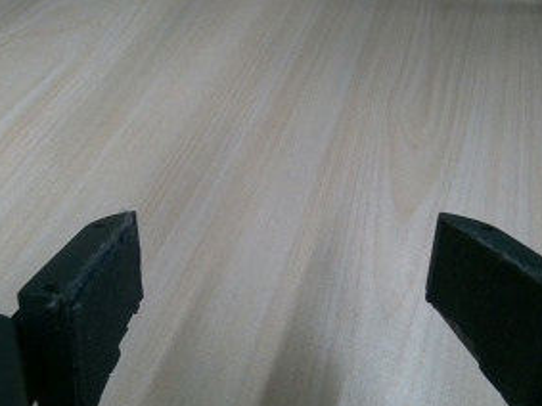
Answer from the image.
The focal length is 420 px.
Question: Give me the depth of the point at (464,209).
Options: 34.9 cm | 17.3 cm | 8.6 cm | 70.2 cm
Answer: 17.3 cm

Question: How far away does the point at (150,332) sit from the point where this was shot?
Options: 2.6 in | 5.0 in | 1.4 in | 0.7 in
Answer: 5.0 in

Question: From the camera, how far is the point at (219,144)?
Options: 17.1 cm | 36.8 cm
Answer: 17.1 cm

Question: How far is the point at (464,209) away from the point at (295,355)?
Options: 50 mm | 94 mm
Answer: 94 mm

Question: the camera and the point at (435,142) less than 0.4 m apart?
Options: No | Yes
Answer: Yes

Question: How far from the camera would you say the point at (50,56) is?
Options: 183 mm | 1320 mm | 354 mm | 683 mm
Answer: 183 mm

